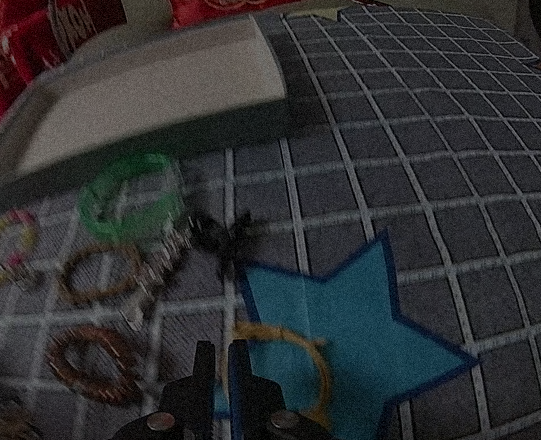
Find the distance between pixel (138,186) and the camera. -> It's 9.5 in away.
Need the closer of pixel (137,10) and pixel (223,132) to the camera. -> The closer one is pixel (223,132).
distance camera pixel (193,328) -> 6.6 in.
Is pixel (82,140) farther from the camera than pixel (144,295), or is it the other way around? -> Pixel (82,140) lies farther out.
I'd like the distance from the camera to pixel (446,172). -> Its depth is about 8.4 in.
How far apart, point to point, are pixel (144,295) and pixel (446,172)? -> Best guess: 8.0 in.
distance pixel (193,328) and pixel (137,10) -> Best guess: 44.5 in.
